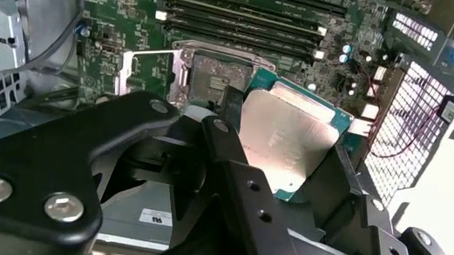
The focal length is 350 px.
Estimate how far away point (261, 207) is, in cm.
8.1
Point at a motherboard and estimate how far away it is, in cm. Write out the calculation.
Pixel: (296, 13)
Edges: (85, 29), (382, 29)
Apparent size = 382 - 85 = 297 px
Real size ≈ 28.3 cm
Depth = focal length · real size / apparent size = 350 · 28.3 / 297 = 33.4 cm
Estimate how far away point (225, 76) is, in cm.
34.9
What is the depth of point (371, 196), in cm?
12.2
